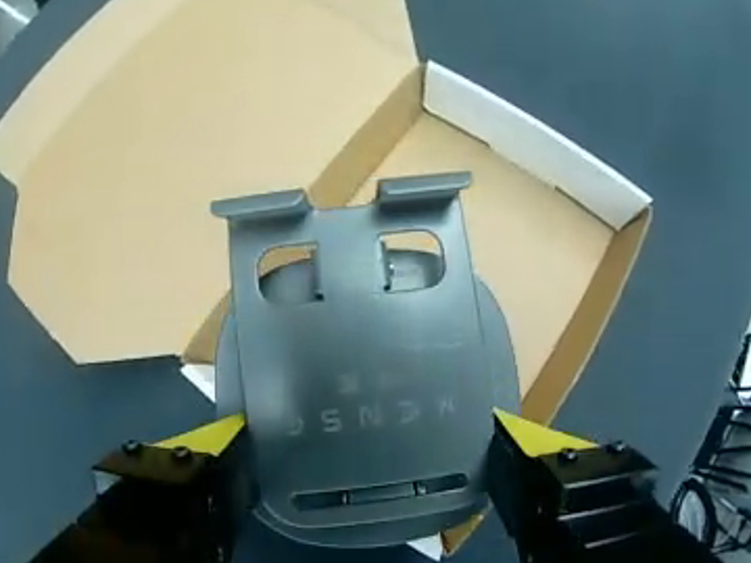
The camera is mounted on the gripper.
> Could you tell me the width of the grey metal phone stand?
approximately 8.1 centimeters
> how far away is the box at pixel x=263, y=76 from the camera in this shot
approximately 20.6 centimeters
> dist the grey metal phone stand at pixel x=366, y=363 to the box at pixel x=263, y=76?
approximately 16.7 centimeters
